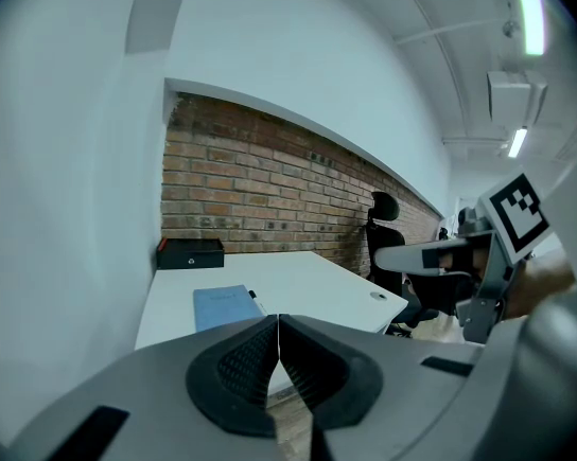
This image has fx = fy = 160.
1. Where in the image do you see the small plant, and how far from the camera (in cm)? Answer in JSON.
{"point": null, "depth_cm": null}
